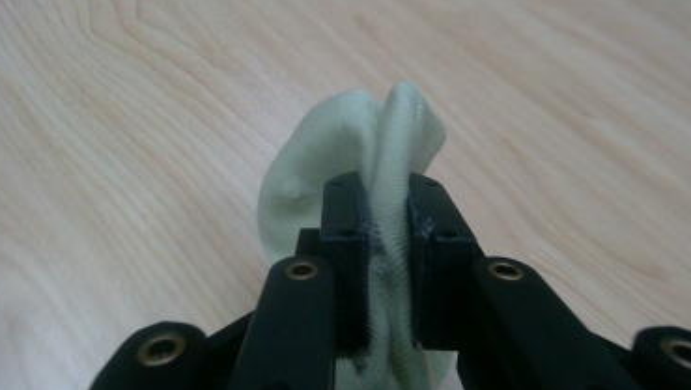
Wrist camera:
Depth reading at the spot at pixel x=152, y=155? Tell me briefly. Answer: Around 18.7 centimetres.
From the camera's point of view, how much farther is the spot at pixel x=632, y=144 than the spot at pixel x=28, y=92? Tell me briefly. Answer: Something like 3.9 centimetres.
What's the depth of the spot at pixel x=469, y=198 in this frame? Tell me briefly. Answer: Depth: 20.0 centimetres.
